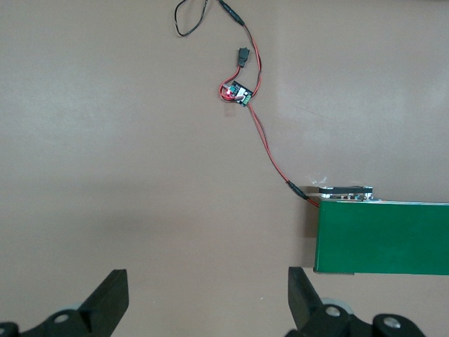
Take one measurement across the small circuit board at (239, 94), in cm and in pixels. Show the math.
Physical size ≈ 4.9 cm
Endpoints: (229, 87), (248, 100)
Apparent size = sqrt((248 - 229)^2 + (100 - 87)^2) = 23 px
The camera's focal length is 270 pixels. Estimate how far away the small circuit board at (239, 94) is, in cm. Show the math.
Depth = focal length * physical size / apparent size = 270 * 4.9 / 23 = 57.5 cm
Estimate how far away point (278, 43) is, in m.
0.574
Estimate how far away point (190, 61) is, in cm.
57.4
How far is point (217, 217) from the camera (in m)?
0.610
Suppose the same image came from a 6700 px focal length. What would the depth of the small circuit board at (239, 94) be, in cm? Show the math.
Depth = focal length * physical size / apparent size = 6700 * 4.9 / 23 = 1427.4 cm
